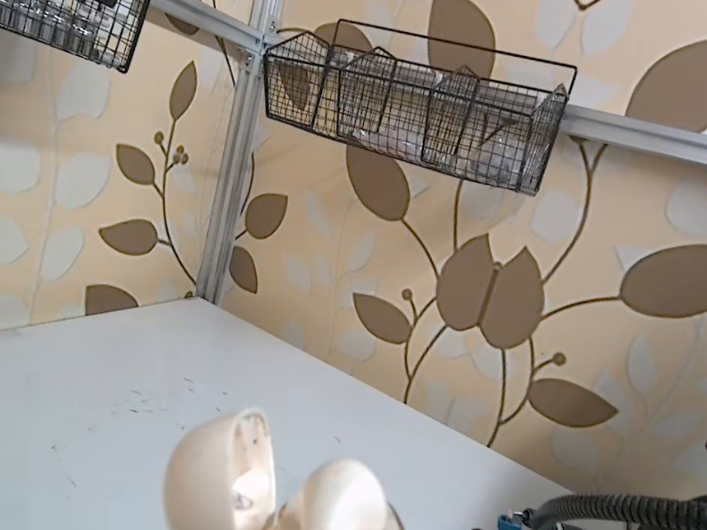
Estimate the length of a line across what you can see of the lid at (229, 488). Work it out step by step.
Real span: about 1.9 cm
Opposite edges: (164, 488), (275, 488)
Apparent span = 275 - 164 = 111 px
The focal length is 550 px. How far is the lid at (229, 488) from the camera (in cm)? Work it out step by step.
Depth = focal length * real span / apparent span = 550 * 1.9 / 111 = 9.4 cm
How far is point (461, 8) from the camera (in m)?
0.759
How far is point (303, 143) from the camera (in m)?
0.908
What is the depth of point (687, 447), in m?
0.680
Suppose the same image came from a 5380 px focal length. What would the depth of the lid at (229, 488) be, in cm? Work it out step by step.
Depth = focal length * real span / apparent span = 5380 * 1.9 / 111 = 92.1 cm
